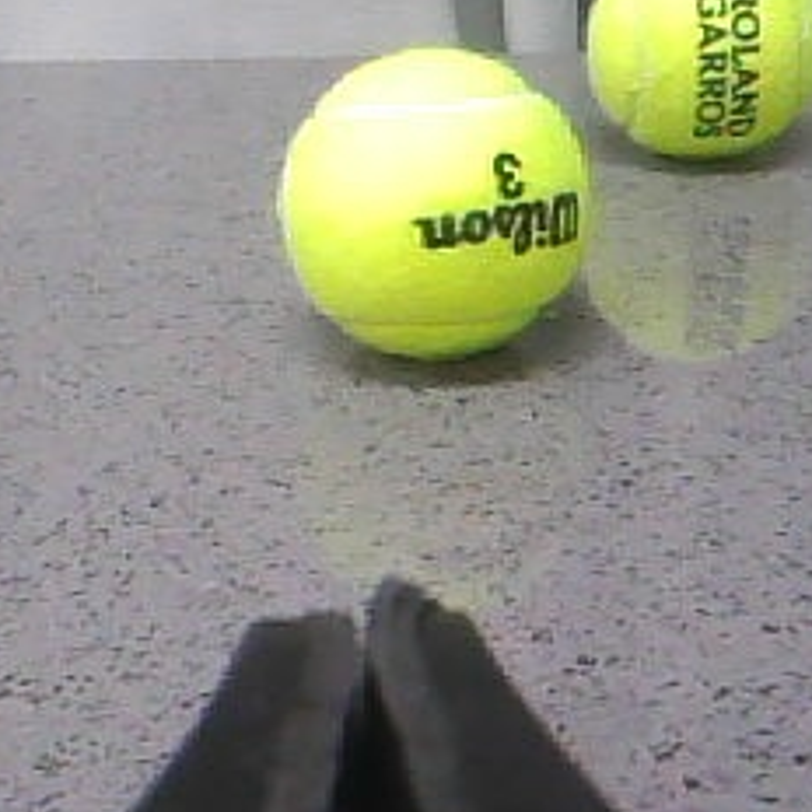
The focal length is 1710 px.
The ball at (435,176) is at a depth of 34.6 centimeters.
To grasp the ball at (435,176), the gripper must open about 6.5 centimeters.
